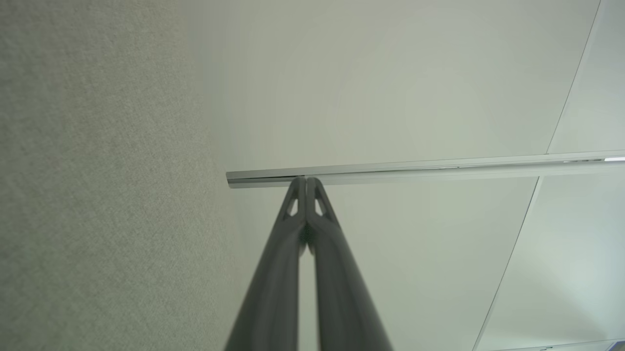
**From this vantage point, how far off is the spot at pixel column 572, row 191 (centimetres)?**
78.3 cm.

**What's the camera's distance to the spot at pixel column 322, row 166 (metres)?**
0.748 m.

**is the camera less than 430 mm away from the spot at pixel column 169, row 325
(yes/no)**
Yes.

